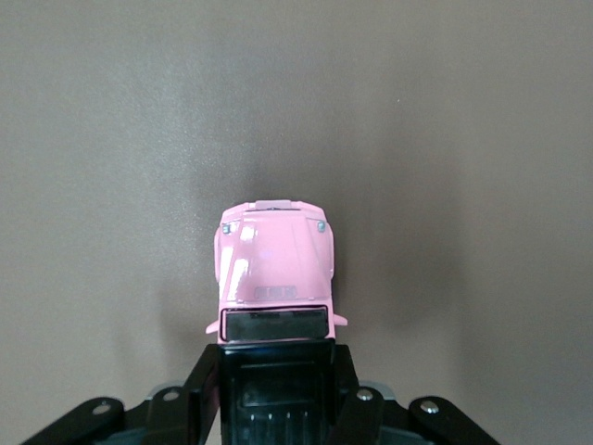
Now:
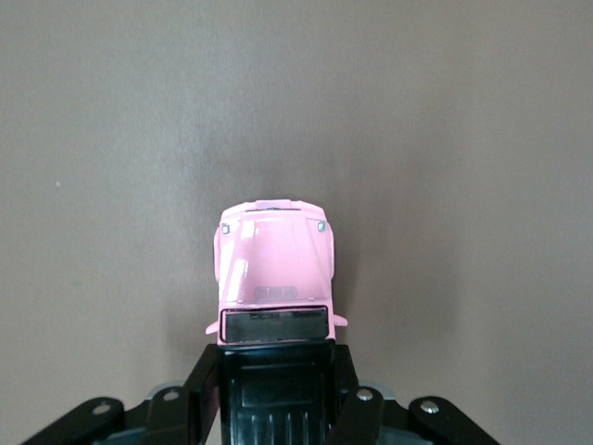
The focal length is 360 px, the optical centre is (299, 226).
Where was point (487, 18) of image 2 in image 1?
[494, 404]
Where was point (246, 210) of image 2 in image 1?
moved
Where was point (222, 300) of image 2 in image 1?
moved
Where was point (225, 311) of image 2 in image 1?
moved
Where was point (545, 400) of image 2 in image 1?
out of view
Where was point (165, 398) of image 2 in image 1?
on the gripper
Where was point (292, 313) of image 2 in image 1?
moved
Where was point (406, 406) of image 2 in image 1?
on the gripper
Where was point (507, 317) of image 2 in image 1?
out of view
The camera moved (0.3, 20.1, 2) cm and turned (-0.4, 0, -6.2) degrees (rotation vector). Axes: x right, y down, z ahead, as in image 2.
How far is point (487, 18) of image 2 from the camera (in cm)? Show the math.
In image 1: (494, 404)
Lens distortion: small
With the camera's turn undone = (494, 404) rotated by (0.4, 0, 6.2) degrees = (473, 421)
Disparity in y = 421 - 18 = 403 px
Pixels from centre = 421 - 226 = 195 px
Depth = (focal length · move down - pixels from centre · move ahead) / disparity = (360 · 20.1 - 195 · 2) / 403 = (7236 - 390) / 403 = 6846 / 403 = 17.0 cm
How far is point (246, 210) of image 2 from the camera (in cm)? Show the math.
In image 1: it moved, so can't triangulate
Estimated depth ≈ 14.9 cm
